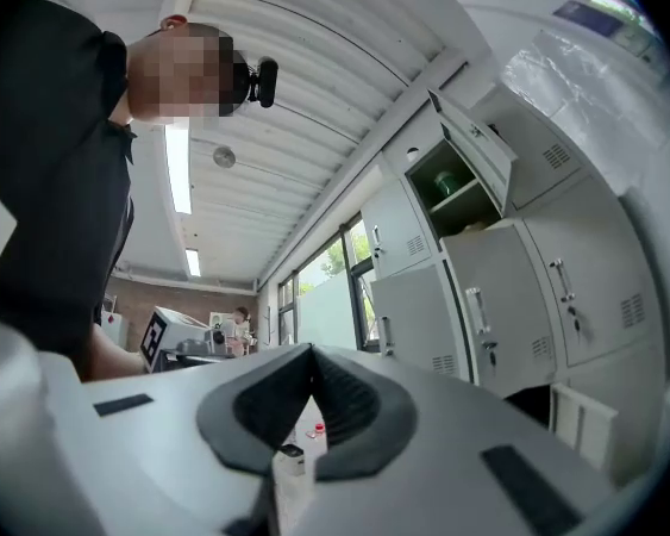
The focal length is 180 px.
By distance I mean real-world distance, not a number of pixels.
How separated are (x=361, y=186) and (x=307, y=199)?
32.19 inches

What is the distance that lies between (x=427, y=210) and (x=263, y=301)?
4.286 metres

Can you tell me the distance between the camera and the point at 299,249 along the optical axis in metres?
2.886

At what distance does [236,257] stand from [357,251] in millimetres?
2624

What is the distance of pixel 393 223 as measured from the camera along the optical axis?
816mm

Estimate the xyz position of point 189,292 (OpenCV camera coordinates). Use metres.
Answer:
(-3.630, 0.663, 3.717)

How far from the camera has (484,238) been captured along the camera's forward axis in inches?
16.45

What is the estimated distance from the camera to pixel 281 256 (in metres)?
3.276

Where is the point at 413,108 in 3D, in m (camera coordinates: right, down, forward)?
(0.692, -1.318, 1.149)

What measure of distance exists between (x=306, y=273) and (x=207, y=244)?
1.916m

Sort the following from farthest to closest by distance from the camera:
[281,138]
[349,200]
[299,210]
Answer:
[299,210]
[349,200]
[281,138]

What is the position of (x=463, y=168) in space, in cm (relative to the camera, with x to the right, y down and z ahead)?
(65.1, -48.2, 73.0)

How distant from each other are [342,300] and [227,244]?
2308 millimetres

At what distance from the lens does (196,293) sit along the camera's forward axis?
3.813 metres

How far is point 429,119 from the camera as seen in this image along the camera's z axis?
3.651 ft

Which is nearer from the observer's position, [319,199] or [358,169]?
[358,169]

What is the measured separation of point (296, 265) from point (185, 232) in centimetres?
209.3

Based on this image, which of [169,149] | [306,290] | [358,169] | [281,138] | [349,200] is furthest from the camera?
[306,290]

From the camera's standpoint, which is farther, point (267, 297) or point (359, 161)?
point (267, 297)

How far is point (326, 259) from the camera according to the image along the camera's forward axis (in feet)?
8.968

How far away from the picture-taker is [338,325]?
2.240 meters

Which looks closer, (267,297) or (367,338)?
(367,338)

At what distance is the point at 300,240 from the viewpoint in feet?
9.224
